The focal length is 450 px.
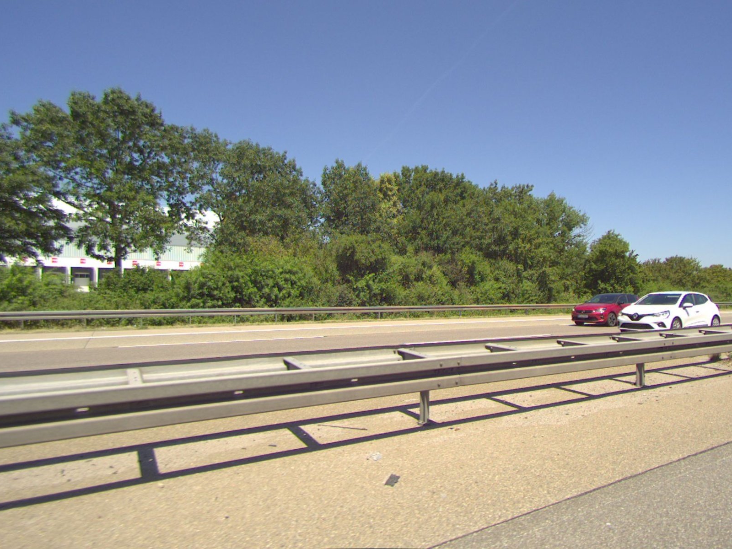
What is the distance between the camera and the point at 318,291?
1074 inches

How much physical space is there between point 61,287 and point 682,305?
25.9 m

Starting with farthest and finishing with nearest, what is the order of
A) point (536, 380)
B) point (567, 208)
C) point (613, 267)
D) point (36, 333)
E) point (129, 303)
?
point (567, 208) > point (613, 267) > point (129, 303) > point (36, 333) > point (536, 380)

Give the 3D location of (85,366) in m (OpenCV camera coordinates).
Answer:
(-5.19, 1.64, 8.52)

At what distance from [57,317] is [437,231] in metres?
23.3

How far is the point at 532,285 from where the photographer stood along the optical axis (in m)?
35.3

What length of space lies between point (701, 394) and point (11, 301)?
22.9 meters

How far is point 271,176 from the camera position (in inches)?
1458

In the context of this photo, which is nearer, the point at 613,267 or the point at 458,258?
the point at 458,258

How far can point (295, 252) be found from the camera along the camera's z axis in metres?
29.9

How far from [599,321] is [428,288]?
1198 cm

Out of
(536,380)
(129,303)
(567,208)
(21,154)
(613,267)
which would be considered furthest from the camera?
(567,208)

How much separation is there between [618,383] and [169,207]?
132ft

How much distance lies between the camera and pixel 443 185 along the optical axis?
155 feet

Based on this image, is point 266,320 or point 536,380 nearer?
point 536,380

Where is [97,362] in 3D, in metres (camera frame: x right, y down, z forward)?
(-5.18, 1.63, 8.86)

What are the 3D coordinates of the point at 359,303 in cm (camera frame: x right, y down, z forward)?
(-33, 152, 2469)

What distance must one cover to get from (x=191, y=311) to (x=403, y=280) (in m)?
15.0

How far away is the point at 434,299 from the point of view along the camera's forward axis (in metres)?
30.9

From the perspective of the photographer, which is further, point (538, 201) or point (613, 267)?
point (538, 201)

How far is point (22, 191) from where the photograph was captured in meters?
30.0

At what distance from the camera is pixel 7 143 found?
3133 centimetres

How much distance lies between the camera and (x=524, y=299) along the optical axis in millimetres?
35307
